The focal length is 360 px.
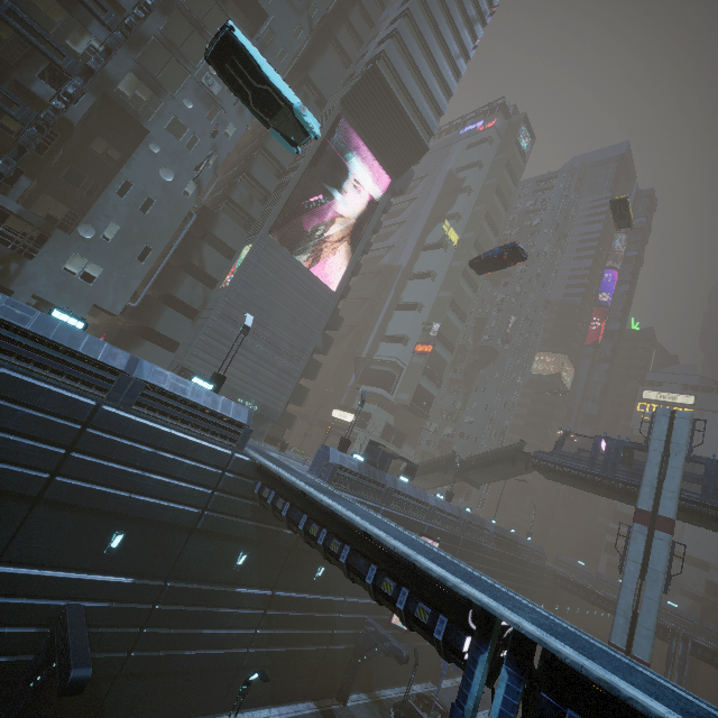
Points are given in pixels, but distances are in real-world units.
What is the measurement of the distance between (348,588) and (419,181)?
245 ft

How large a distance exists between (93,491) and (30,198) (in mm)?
22559

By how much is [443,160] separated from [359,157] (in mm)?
24427

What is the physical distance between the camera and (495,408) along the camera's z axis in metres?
63.4

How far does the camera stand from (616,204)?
37625 millimetres

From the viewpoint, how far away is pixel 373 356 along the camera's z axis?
5684cm

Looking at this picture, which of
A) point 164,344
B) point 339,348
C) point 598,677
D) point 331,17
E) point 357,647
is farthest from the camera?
point 339,348

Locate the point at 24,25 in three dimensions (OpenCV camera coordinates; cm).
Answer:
(-1885, -1878, 2020)

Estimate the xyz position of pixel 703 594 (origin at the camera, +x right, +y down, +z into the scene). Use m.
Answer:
(63.24, 43.09, 65.81)

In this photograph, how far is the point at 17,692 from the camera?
12.5 metres

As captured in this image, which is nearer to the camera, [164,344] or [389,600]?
[389,600]

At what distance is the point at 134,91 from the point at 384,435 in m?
45.3

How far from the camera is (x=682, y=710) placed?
7168 mm

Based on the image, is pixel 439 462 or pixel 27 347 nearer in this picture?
pixel 27 347

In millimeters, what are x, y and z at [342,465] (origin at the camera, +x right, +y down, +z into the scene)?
(-1026, 6686, 22641)

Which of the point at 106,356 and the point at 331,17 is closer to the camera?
the point at 106,356

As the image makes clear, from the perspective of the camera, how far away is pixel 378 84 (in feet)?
106

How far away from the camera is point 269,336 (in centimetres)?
3014

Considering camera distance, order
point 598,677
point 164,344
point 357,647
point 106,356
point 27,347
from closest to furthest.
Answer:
point 598,677 → point 27,347 → point 106,356 → point 357,647 → point 164,344

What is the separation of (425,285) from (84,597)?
52212 millimetres

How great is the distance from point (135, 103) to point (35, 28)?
17.7ft

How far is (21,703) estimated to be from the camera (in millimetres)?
12250

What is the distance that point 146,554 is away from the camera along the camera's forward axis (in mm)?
15250
